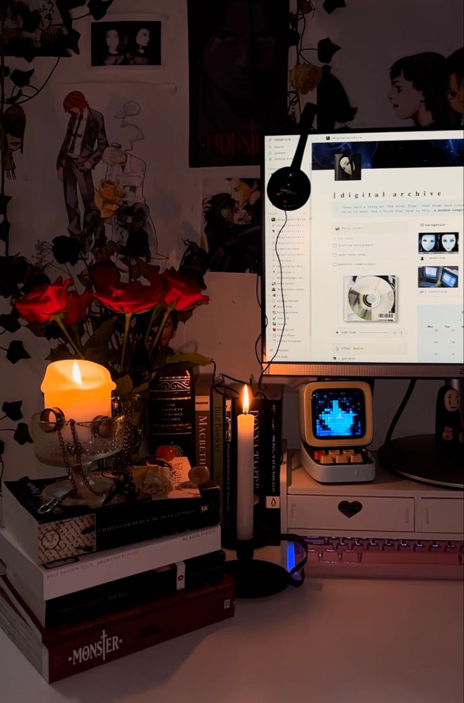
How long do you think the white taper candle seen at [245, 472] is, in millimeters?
171 millimeters.
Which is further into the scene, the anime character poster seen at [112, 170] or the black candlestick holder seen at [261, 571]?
The anime character poster.
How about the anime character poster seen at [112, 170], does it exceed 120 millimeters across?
Yes.
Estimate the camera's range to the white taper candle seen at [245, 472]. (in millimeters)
1140 millimeters.
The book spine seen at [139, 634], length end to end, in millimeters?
196 millimeters.
